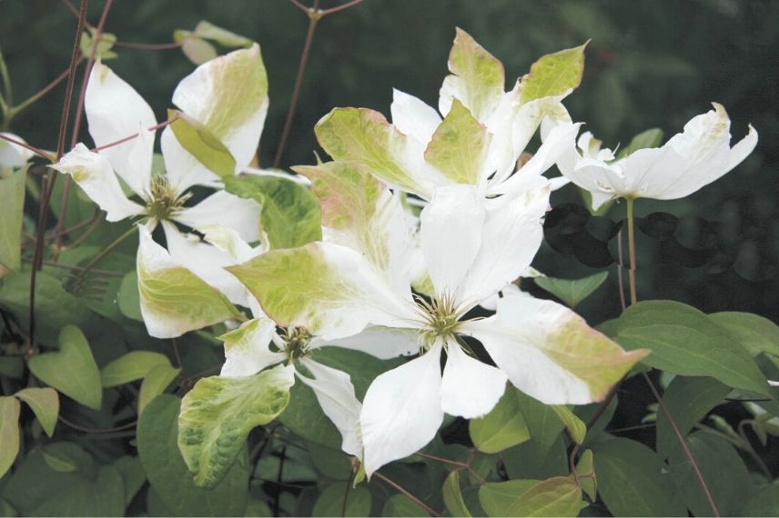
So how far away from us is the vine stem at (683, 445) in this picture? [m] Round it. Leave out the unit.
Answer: 0.36
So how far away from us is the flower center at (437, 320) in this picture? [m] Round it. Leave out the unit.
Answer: 0.34
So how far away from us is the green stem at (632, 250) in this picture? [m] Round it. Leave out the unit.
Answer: 0.37
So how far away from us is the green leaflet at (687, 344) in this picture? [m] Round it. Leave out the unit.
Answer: 0.34
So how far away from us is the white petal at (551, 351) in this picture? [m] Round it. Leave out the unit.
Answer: 0.30
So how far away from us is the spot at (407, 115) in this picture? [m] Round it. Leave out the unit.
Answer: 0.37
